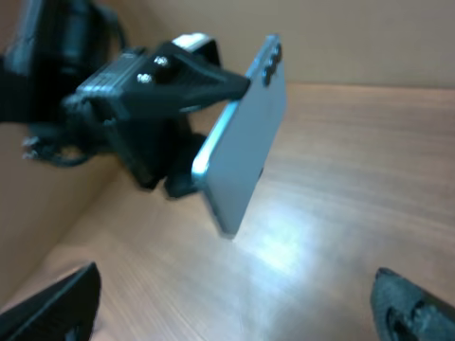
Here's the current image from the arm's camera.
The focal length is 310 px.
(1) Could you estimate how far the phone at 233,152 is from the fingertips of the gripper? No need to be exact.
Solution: 10 cm
